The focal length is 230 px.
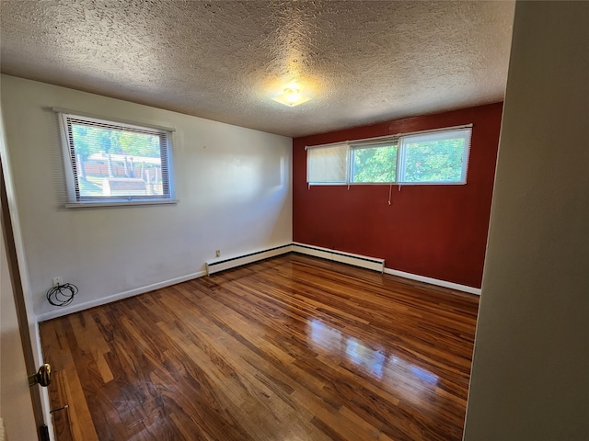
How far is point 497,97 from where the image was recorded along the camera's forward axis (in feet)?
8.01

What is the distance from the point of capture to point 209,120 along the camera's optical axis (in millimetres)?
3334

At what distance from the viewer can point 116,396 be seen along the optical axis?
149 centimetres

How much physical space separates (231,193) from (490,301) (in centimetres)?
350

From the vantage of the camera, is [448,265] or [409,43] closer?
[409,43]

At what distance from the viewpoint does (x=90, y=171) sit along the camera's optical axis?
2.45m

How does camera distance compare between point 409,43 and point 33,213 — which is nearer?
point 409,43

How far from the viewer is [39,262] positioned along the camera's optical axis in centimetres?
221

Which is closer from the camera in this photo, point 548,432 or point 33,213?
point 548,432

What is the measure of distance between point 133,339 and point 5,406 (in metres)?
2.03

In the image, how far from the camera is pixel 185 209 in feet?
10.5

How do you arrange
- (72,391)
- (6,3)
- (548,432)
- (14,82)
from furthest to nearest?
(14,82) → (72,391) → (6,3) → (548,432)

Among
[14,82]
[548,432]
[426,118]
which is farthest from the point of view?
[426,118]

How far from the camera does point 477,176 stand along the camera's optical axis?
277cm

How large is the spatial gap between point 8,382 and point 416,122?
12.5ft

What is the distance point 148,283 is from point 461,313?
366 centimetres

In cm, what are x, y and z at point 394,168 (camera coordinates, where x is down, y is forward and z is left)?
(-75, 337, -144)

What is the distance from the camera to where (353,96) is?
2439 mm

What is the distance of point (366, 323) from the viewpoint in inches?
89.8

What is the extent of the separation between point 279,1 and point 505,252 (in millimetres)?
1508

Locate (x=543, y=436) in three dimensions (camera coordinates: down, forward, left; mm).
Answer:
(586, 631, -673)

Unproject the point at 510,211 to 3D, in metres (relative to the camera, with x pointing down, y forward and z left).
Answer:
(-0.02, 0.63, -0.59)

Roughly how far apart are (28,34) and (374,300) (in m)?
3.58
